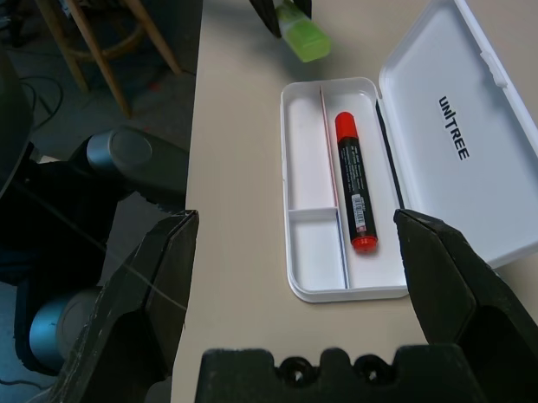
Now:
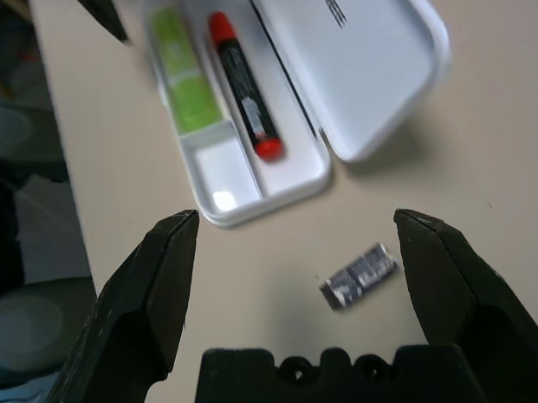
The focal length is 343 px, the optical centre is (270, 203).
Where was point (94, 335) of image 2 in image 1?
on the gripper
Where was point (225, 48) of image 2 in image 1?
[346, 146]
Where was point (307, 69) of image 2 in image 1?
[417, 185]
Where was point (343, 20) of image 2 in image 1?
[465, 153]
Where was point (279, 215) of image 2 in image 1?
[358, 308]
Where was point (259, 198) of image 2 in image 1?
[345, 288]
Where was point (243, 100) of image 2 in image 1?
[353, 195]
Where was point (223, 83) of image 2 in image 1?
[337, 174]
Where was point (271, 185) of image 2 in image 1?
[358, 279]
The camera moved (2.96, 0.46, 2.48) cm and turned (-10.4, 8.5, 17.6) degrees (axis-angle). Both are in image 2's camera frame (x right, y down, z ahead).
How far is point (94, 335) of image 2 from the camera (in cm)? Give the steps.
In image 1: it moves with the camera, so can't triangulate
Depth by eye ~ 7.2 cm
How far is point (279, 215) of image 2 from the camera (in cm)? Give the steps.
In image 1: (358, 308)
Lens distortion: small
Corrected for the turn = (358, 308) rotated by (10.4, -8.5, -17.6) degrees = (321, 220)
Parallax in x = 321 - 279 = 42 px
Pixels from centre = 321 - 270 = 51 px
Depth = (focal length * move right - pixels from centre * move ahead) / parallax = (343 * 2.96 - 51 * 2.48) / 42 = (1015.28 - 126.48) / 42 = 888.8 / 42 = 21.2 cm
